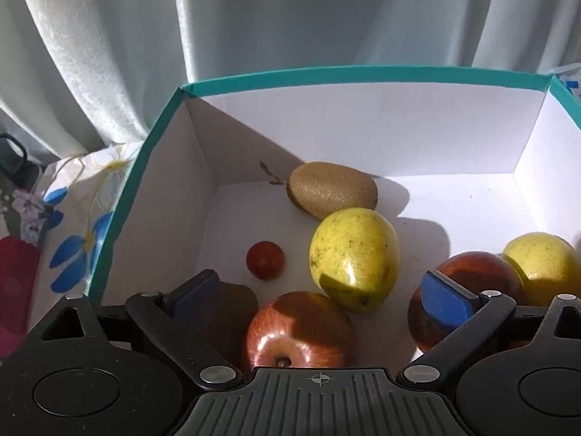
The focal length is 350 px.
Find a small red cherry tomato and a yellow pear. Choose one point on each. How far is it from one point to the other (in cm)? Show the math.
Small red cherry tomato: pixel (265, 257), depth ≈ 23.4 cm
Yellow pear: pixel (355, 251), depth ≈ 18.7 cm
Gap in the image plane ≈ 5.8 cm
Depth gap = 23.4 - 18.7 = 4.7 cm
Straight-line distance = sqrt(gap in the image plane^2 + depth gap^2) = sqrt(5.8^2 + 4.7^2) = 7.5 cm
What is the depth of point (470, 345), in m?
0.07
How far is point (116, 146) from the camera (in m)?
0.36
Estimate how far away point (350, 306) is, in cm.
18.9
